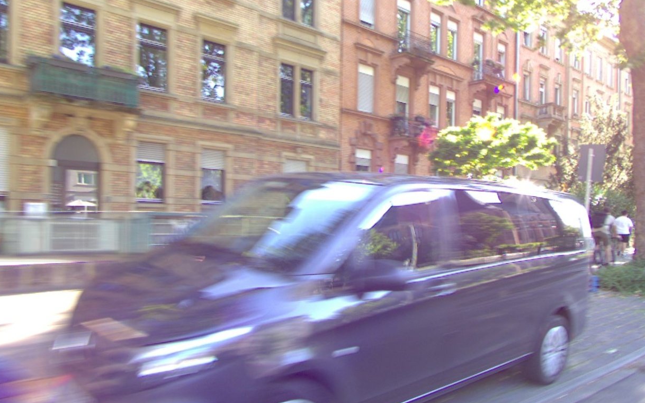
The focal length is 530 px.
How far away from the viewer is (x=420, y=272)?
11.9 ft

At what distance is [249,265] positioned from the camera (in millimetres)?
3055

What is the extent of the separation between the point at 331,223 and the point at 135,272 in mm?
1245

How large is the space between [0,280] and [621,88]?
158 ft

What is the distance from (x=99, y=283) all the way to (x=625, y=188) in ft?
94.1

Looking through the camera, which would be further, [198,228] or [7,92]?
[7,92]

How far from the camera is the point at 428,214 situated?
156 inches

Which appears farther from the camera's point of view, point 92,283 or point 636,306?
point 636,306

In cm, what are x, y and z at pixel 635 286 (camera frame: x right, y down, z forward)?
(647, 171, 1124)

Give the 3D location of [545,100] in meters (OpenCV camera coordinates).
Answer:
(14.05, -6.07, 34.37)

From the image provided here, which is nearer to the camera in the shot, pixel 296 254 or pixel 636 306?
pixel 296 254

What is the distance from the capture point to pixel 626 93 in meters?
45.2

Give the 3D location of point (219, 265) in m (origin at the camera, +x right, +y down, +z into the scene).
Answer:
(-0.62, 0.38, 3.13)

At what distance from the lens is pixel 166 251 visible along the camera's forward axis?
352 cm

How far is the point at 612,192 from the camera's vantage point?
26450 millimetres

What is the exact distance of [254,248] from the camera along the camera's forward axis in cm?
331

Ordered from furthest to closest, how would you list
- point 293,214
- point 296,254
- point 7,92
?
1. point 7,92
2. point 293,214
3. point 296,254

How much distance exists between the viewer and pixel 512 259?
4.39 meters

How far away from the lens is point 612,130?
3007 cm

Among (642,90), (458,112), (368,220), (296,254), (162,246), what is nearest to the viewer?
(296,254)

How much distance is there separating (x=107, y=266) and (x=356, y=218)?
171 cm

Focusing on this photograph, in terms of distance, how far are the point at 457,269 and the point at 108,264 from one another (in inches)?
98.9

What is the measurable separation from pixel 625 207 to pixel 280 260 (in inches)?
1101
